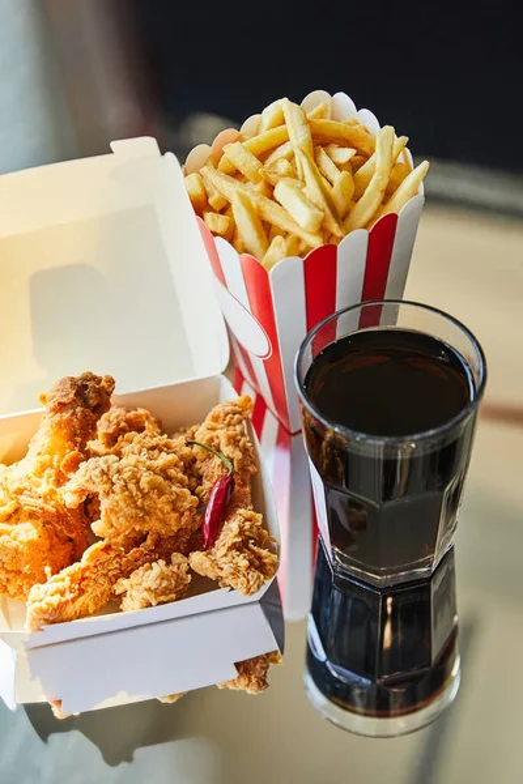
the red and white striped carton @ 303,281 aperture needed: 9cm
the carton of french fries @ 302,226 width across: 10cm
Distance (the red and white striped carton @ 303,281, the golden fry @ 260,205): 4cm
range to the carton of french fries @ 302,226: 60cm
the red chili pepper @ 216,499 width estimate: 1cm
